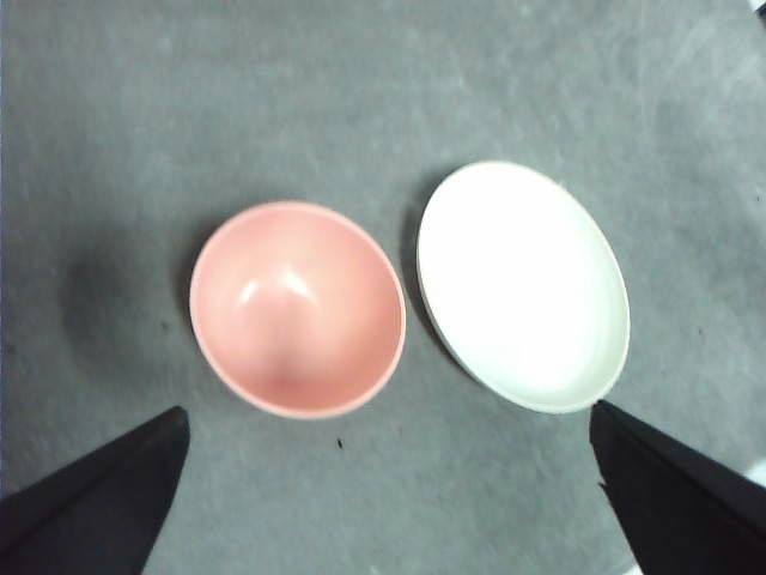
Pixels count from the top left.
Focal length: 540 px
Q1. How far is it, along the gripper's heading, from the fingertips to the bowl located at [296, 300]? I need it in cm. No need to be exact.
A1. 22 centimeters.

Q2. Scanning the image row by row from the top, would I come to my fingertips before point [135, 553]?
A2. Yes.

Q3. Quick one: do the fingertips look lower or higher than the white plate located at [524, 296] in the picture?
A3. The fingertips are lower in the picture.

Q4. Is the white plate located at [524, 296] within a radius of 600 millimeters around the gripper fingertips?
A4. Yes.

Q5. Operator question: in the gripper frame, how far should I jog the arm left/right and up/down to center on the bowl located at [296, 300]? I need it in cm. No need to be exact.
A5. In the gripper frame, pointing the fingers straight at the bowl located at [296, 300] calls for a shift of 6 centimeters left and 6 centimeters down.

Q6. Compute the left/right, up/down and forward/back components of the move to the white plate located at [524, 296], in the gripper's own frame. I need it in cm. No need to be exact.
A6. It's 11 centimeters right, 9 centimeters down and 31 centimeters forward.

